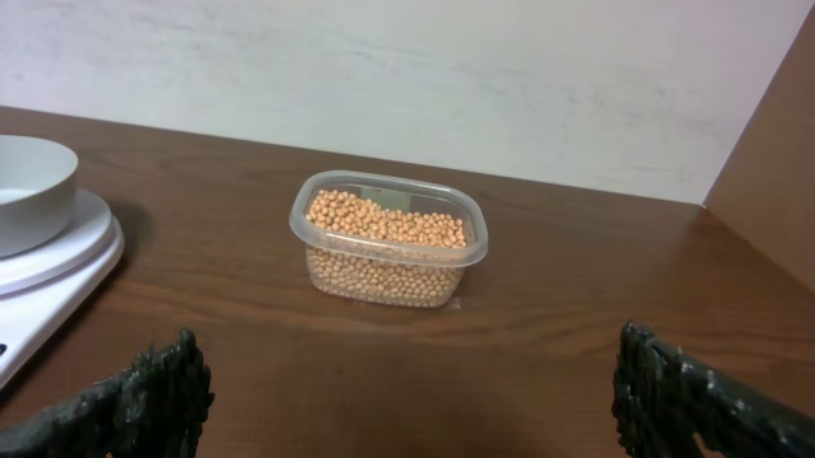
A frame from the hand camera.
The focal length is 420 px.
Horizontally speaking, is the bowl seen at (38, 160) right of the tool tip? No
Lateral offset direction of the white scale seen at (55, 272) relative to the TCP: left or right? Going by the photo, left.
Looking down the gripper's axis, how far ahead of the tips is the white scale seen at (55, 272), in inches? Approximately 6.5 in.
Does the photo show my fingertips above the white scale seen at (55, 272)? No.
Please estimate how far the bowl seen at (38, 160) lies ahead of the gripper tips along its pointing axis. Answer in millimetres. 236 mm ahead.
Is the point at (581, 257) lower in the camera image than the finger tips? No.
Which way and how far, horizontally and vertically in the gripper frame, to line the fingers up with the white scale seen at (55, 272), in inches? Shift 9.3 in left and 2.8 in down.
